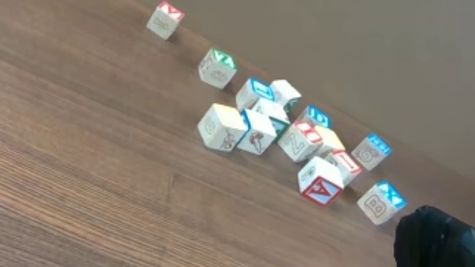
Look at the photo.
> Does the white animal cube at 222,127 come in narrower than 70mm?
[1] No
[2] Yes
2
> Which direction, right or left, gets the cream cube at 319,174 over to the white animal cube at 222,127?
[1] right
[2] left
2
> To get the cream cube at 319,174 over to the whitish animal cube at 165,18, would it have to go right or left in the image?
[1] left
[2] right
1
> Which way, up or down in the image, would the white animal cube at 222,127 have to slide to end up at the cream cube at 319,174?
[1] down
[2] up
1
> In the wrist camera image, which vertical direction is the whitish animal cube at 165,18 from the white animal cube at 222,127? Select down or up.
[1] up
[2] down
1
